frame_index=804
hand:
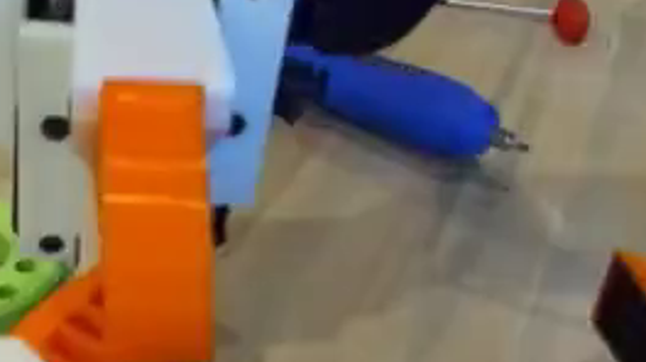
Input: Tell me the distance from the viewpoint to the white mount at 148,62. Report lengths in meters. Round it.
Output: about 0.17 metres
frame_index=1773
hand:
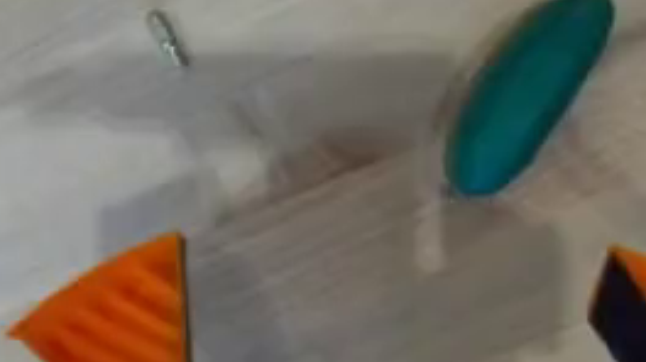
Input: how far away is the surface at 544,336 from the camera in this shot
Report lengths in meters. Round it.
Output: about 0.38 metres
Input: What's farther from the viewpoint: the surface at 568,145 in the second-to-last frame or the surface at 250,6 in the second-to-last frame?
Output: the surface at 568,145 in the second-to-last frame
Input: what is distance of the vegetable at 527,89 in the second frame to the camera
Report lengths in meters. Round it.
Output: about 0.35 metres
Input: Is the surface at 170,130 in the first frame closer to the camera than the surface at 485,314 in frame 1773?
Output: yes
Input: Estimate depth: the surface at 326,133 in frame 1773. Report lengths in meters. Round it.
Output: about 0.37 metres
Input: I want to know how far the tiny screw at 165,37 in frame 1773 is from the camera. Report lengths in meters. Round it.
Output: about 0.36 metres
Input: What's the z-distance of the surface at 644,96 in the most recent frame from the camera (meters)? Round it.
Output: about 0.38 metres
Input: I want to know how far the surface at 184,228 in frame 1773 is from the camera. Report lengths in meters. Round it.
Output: about 0.36 metres
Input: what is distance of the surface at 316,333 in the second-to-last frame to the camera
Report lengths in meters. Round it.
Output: about 0.42 metres
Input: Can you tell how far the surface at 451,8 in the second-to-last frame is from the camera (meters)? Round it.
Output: about 0.77 metres
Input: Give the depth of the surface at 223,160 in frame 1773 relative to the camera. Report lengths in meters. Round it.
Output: about 0.36 metres
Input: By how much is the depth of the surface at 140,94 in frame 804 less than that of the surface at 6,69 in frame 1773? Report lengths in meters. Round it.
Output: 0.19 metres
